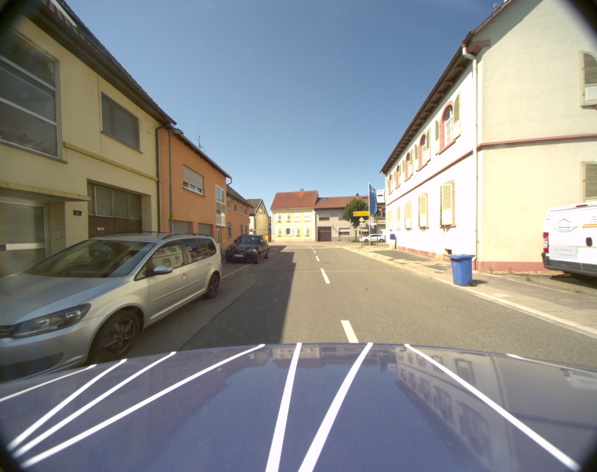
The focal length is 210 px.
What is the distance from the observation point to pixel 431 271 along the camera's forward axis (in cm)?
882

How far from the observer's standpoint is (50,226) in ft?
18.2

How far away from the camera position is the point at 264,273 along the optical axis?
974 centimetres

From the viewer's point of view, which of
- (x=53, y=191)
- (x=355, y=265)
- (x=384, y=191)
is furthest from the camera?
(x=384, y=191)

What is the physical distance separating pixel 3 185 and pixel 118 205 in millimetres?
4676

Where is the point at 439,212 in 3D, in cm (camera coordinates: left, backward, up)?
(-714, -1072, 133)

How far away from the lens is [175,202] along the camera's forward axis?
10.7 meters

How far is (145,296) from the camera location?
3143 mm

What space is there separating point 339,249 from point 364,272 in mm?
15803

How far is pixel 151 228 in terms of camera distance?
890cm

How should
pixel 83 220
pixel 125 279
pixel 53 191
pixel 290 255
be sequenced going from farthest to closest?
1. pixel 290 255
2. pixel 83 220
3. pixel 53 191
4. pixel 125 279

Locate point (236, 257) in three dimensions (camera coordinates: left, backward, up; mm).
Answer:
(3397, -11322, -1022)

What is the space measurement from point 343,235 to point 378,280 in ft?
118

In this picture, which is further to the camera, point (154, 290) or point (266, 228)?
point (266, 228)

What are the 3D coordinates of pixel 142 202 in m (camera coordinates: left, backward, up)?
(6.60, -8.79, 1.52)

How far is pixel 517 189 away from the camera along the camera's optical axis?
7.23 m

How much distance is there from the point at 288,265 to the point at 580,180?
460 inches

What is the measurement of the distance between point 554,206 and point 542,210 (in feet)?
1.17

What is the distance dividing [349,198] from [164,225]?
42.1m

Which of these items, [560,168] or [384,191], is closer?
[560,168]

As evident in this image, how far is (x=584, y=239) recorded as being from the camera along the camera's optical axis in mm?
5296

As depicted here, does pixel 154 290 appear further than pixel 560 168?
No

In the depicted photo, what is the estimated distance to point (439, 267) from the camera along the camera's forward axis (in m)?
9.62
